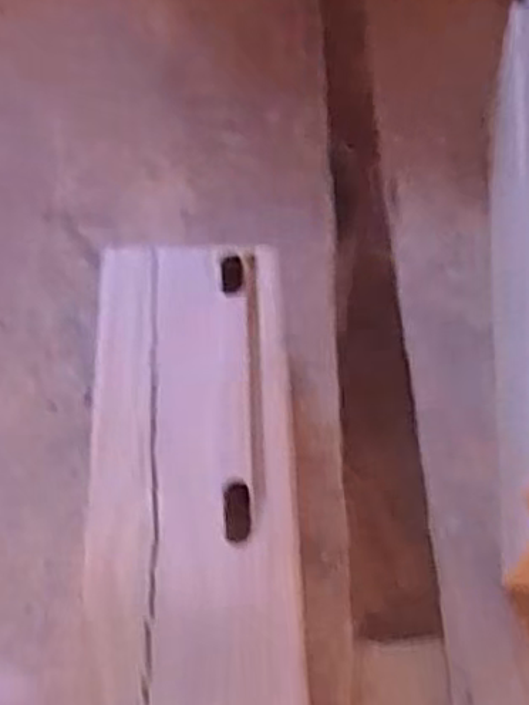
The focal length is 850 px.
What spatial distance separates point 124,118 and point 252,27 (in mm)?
176

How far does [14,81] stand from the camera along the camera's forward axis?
849 millimetres

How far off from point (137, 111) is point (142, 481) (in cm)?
44.5

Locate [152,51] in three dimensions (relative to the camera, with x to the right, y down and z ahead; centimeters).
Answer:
(-10.1, -28.2, 86.6)

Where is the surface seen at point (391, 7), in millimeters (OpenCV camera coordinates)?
(137, -357, 924)

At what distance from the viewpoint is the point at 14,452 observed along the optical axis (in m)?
0.639

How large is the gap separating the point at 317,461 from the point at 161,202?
27.6cm

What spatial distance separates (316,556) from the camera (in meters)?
0.589

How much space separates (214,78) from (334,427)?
0.383 m

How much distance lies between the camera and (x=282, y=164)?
0.784 meters

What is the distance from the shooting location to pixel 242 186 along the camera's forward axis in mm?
771

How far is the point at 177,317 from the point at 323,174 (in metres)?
0.287

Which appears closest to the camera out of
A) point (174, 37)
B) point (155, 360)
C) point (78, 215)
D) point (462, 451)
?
point (155, 360)

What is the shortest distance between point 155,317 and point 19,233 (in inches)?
9.92

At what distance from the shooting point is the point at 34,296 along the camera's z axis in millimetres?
704

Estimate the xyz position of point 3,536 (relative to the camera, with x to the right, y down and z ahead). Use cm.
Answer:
(-18.0, 13.1, 60.7)

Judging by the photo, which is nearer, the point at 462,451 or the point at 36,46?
the point at 462,451

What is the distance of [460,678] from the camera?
1.790 feet

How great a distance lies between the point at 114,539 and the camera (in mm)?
474

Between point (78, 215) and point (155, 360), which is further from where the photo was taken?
point (78, 215)

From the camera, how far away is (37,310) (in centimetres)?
69.6

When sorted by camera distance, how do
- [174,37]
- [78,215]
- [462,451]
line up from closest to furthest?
1. [462,451]
2. [78,215]
3. [174,37]
